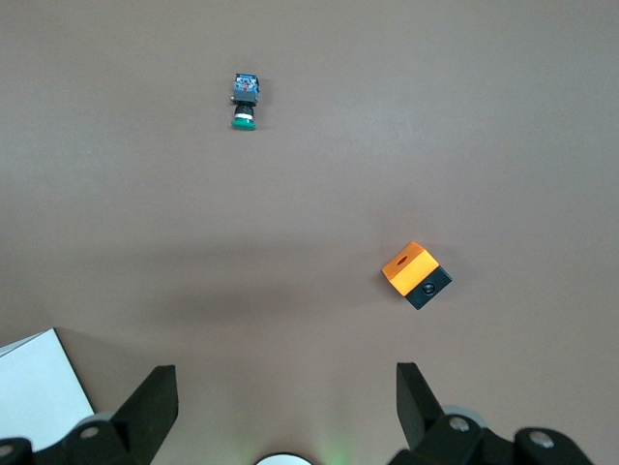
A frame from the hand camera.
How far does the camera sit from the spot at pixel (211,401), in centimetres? About 68.4 centimetres
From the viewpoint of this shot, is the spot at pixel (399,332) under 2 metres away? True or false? True
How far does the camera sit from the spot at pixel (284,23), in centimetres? About 57.6 centimetres
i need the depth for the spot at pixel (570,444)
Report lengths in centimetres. About 9.4 centimetres
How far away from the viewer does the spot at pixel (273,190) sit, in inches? About 24.4 inches
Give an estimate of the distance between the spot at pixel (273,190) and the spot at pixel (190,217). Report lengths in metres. About 0.148 metres
